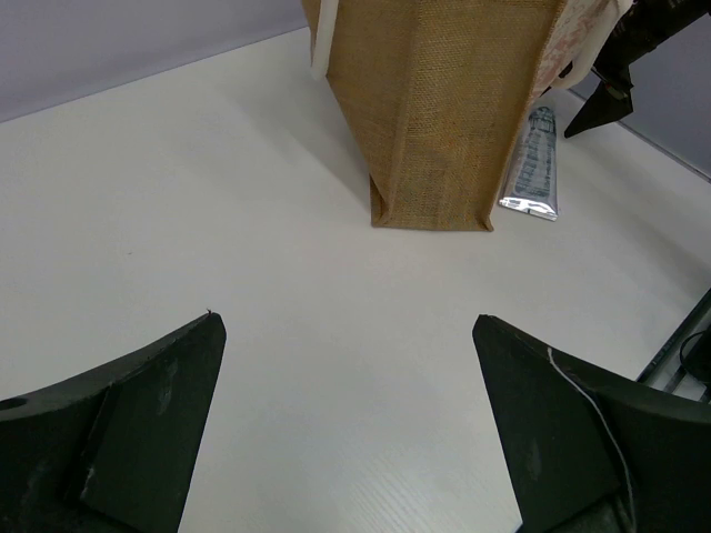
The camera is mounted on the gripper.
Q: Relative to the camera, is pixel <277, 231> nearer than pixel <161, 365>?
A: no
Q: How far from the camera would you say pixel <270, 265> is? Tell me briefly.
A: The distance from the camera to pixel <270, 265> is 46 cm.
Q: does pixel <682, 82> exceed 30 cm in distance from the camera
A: yes
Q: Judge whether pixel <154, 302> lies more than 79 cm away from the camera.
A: no
